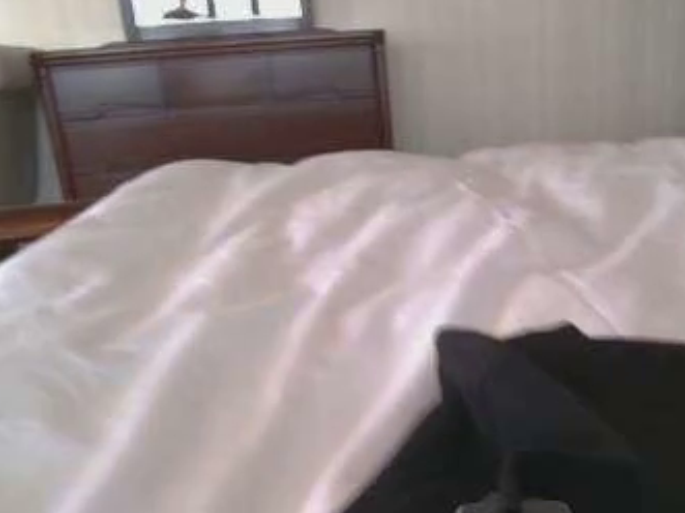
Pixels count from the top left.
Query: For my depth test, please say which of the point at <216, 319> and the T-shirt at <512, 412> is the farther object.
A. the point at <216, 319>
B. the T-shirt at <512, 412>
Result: A
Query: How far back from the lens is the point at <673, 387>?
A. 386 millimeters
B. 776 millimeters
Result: A
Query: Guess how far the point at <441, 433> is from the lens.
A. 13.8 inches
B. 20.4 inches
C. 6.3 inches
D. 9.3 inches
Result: A
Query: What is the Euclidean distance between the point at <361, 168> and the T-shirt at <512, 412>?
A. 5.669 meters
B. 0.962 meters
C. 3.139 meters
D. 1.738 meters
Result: B
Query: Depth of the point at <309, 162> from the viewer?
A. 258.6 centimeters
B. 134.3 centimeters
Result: B
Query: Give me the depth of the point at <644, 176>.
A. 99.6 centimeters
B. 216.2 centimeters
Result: A
